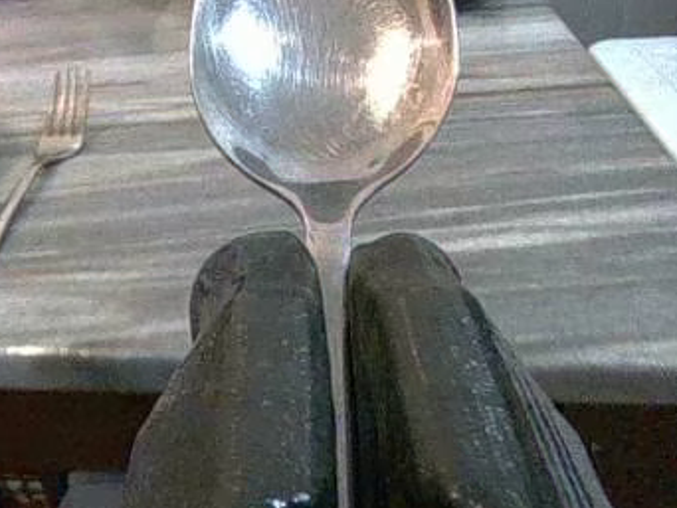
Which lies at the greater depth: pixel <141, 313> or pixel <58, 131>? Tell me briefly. That would be pixel <58, 131>.
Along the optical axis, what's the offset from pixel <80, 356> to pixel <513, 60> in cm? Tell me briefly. Something like 22.8 cm.
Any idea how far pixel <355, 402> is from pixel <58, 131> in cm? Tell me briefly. They're about 36.0 cm apart.
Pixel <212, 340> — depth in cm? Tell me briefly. 7.3 cm from the camera.
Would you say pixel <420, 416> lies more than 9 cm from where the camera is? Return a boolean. False
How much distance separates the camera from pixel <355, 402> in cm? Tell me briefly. Estimated at 8.0 cm.
